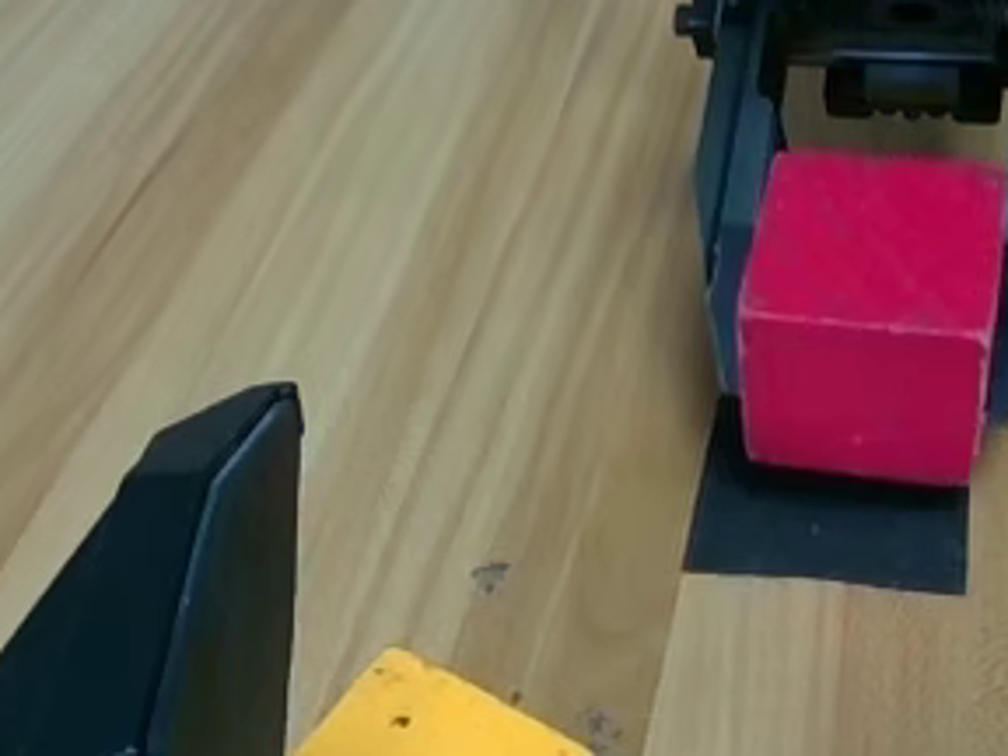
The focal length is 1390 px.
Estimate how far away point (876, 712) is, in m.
0.224
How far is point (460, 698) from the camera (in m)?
0.196
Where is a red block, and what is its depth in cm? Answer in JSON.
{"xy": [876, 271], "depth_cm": 22.8}
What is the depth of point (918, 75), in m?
0.273
